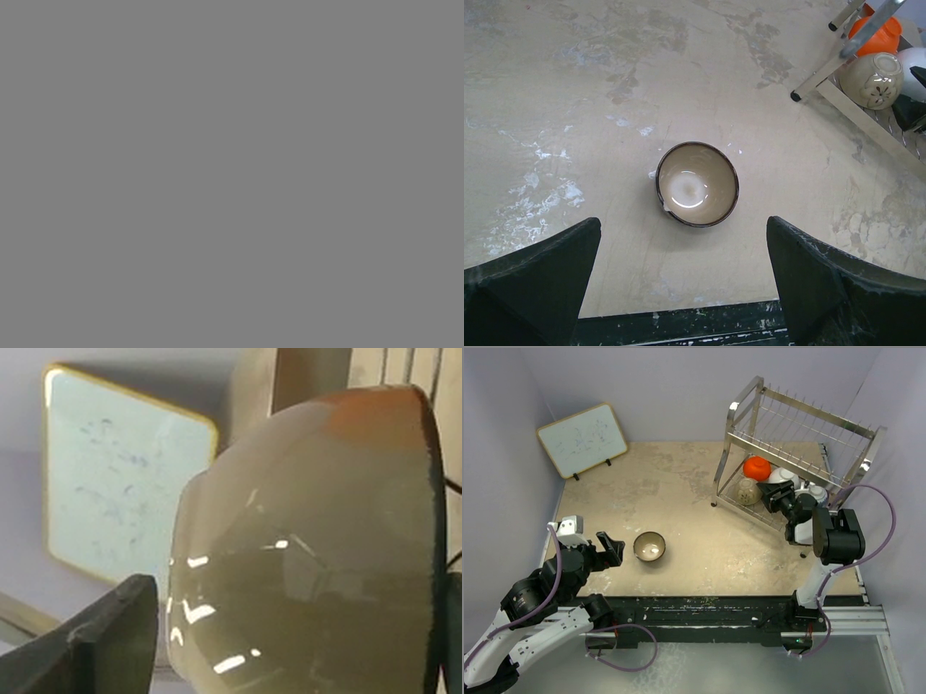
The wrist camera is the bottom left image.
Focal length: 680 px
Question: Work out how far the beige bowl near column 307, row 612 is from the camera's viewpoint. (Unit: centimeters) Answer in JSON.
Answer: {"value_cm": 12.4}

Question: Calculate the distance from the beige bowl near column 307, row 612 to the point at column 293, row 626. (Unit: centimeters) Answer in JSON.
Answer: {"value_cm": 0.4}

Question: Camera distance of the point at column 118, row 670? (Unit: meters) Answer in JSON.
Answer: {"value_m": 0.119}

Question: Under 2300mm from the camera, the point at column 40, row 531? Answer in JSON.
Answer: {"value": true}

